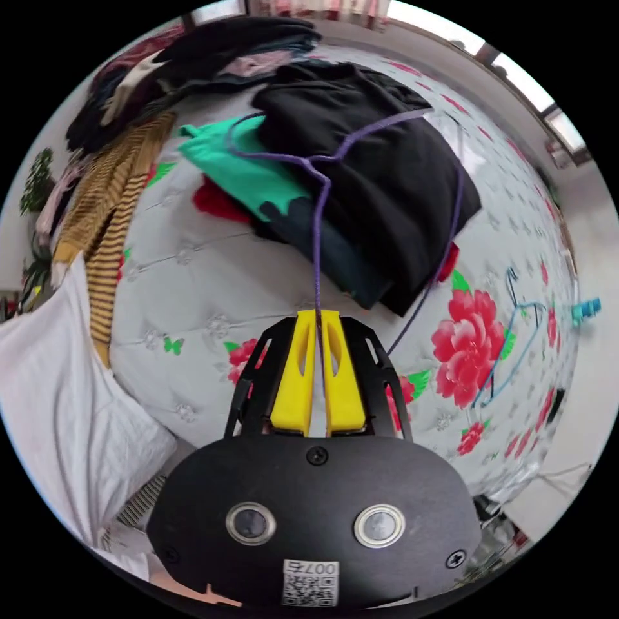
Compared with the spot at [342, 263], is the spot at [243, 388] closer to the camera? (yes/no)
yes
Compared with the spot at [439, 187], is the spot at [225, 386] closer to the camera? (yes/no)
no
Could you estimate how far the spot at [201, 414] is from the camera? Answer in a sentence.
The depth is 18 centimeters.
Estimate the true distance between the spot at [243, 388] and the spot at [157, 232]. Tell me briefly.
Roughly 25 centimeters.
